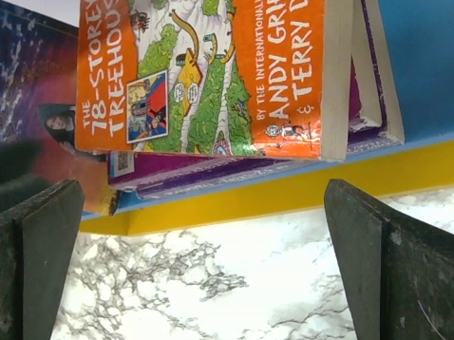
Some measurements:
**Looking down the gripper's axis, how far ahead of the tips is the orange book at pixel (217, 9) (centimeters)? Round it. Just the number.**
10

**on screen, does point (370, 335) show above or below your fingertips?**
below

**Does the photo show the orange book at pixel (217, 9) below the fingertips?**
no

